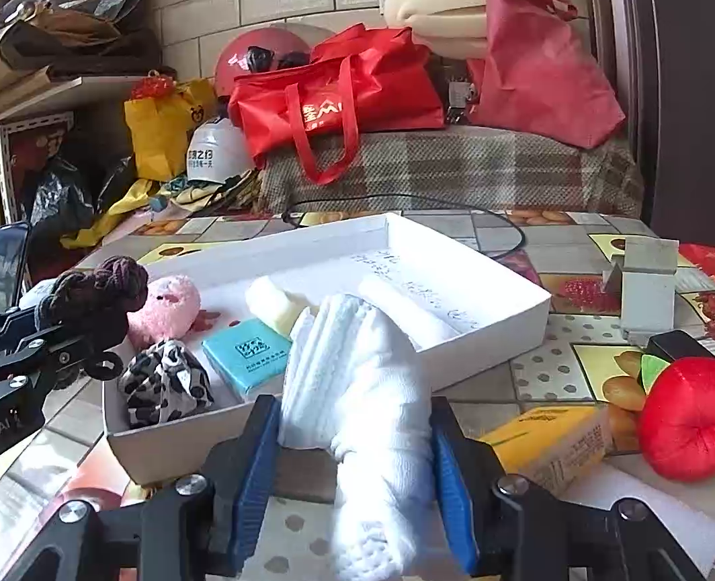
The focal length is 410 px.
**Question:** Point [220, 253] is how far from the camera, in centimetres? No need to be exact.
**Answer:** 41

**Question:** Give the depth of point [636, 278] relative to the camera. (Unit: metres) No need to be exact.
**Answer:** 0.30

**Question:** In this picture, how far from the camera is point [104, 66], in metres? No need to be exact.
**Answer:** 0.76

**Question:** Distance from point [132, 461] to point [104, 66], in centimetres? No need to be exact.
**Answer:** 100

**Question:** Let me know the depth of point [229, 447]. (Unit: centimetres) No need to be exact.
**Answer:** 9

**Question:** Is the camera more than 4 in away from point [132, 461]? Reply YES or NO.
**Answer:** YES

